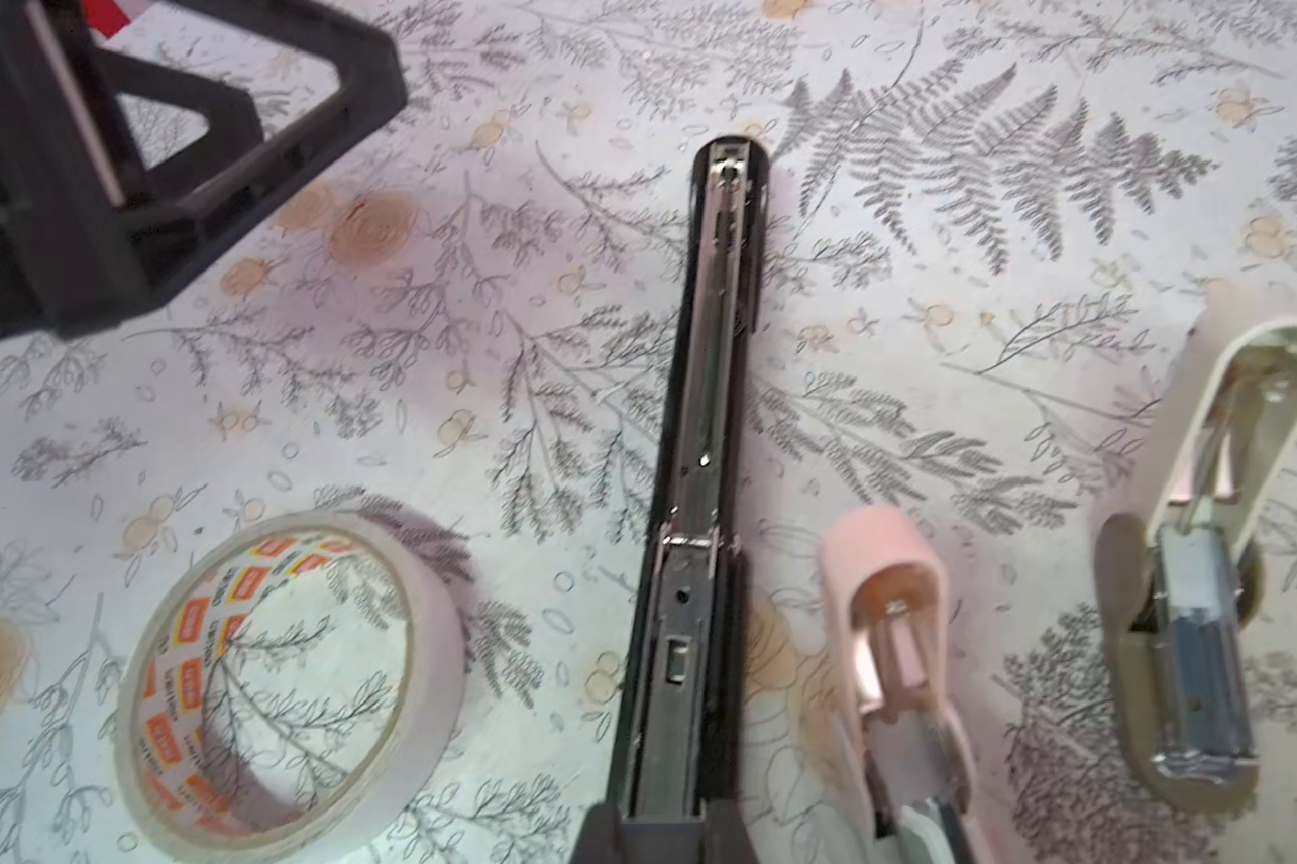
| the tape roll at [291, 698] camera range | 208 mm |
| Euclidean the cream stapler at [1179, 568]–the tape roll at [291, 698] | 247 mm |
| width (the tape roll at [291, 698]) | 93 mm |
